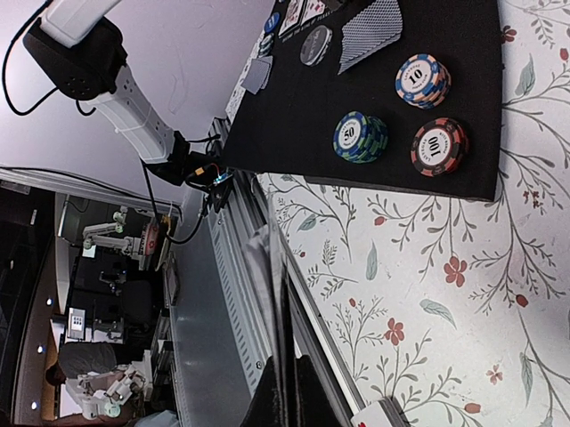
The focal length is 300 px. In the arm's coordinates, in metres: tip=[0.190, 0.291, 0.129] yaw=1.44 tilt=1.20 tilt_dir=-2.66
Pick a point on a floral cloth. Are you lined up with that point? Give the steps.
Floral cloth: at (442, 293)
Spot straight below the gripper: (457, 338)
Gap right in the picture ≈ -0.006 m
Gap up in the picture ≈ 0.031 m
Picture right, in the arm's axes = (cos(yaw), sin(yaw)) = (cos(1.44), sin(1.44)) = (0.130, 0.991)
Picture up, in the arm's axes = (-sin(yaw), cos(yaw)) = (-0.991, 0.130)
Move = gap right × picture right + gap up × picture up = -0.006 × (0.130, 0.991) + 0.031 × (-0.991, 0.130) = (-0.032, -0.002) m
Goal = tip + move = (0.190, 0.291) + (-0.032, -0.002) = (0.158, 0.289) m
Length of the move = √((-0.032)² + (-0.002)²) = 0.032 m
Lined up (within 0.02 m)? 0.032 ≥ 0.02, so no
